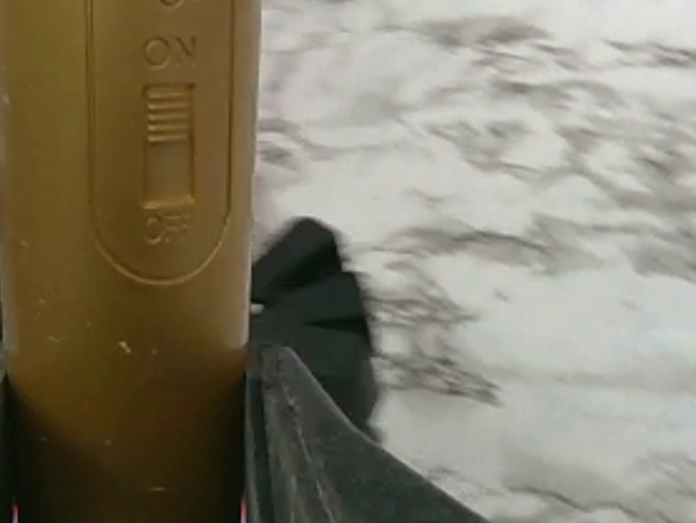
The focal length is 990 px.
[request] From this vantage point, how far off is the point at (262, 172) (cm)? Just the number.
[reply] 69.6
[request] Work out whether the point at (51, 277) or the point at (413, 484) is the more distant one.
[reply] point at (51, 277)
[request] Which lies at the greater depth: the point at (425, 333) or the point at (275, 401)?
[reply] point at (425, 333)
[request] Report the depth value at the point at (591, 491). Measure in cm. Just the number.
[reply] 46.6
